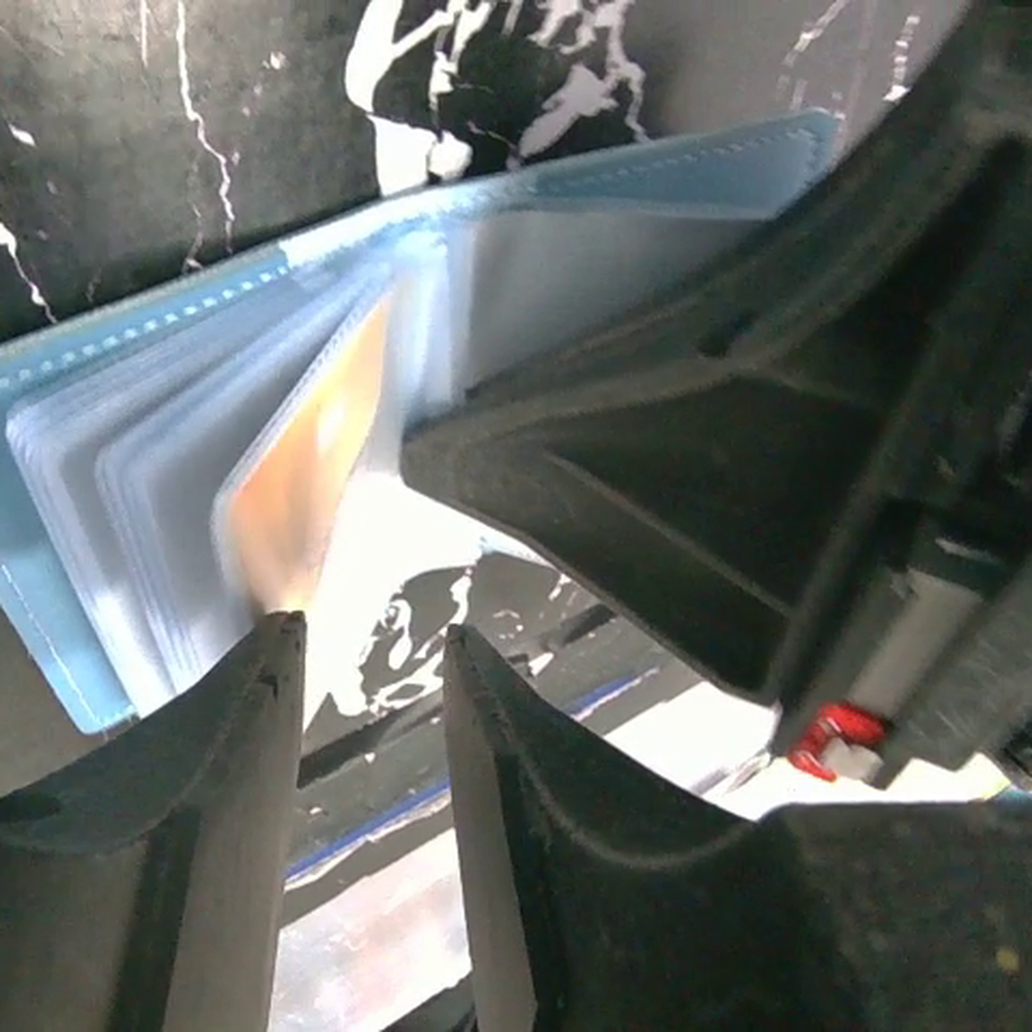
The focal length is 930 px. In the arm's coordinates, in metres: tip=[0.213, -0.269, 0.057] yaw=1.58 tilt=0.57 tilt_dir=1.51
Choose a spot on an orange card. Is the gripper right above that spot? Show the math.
Orange card: pixel (317, 463)
Spot straight below the gripper: (301, 543)
Error right in the picture ≈ 0.007 m
Error up in the picture ≈ 0.013 m
Picture right, in the arm's axes = (cos(yaw), sin(yaw)) = (cos(1.58), sin(1.58)) = (-0.009, 1.000)
Picture up, in the arm's axes = (-sin(yaw), cos(yaw)) = (-1.000, -0.009)
Move = error right * picture right + error up * picture up = 0.007 * (-0.009, 1.000) + 0.013 * (-1.000, -0.009) = (-0.013, 0.007) m
Target = tip + move = (0.213, -0.269) + (-0.013, 0.007) = (0.200, -0.262) m
Distance to move = sqrt((-0.013)^2 + 0.007^2) = 0.015 m
Lined up (within 0.02 m)? 0.015 < 0.02, so yes
